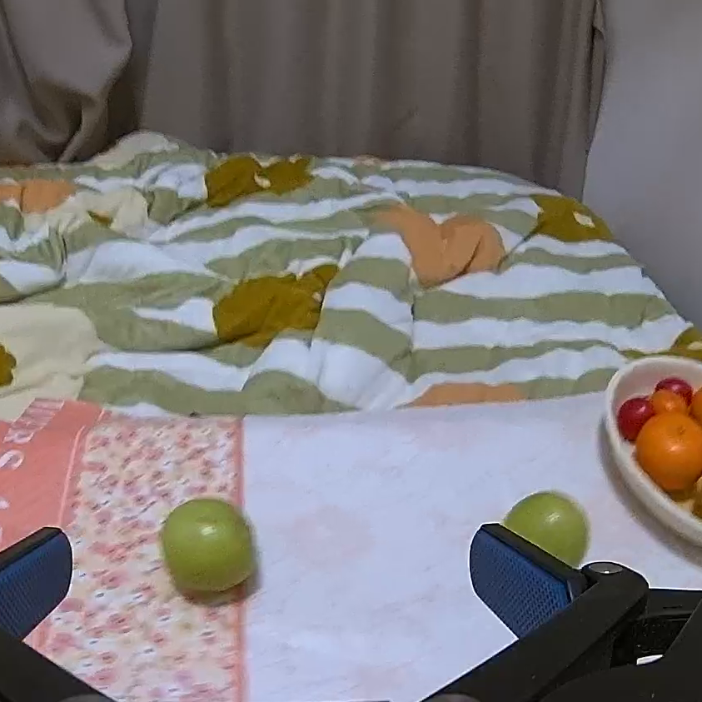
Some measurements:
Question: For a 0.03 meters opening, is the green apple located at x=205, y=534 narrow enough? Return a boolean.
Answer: False

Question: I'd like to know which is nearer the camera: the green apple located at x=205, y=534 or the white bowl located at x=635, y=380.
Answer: green apple

